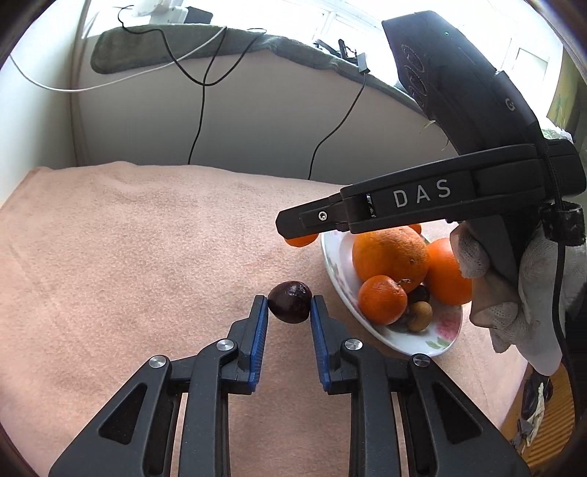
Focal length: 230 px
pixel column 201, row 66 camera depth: 9.7 inches
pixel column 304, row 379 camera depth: 5.1 inches
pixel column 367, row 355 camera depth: 2.8 inches
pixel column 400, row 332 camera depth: 6.3 inches
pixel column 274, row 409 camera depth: 4.3 inches
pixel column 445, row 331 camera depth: 6.3 inches
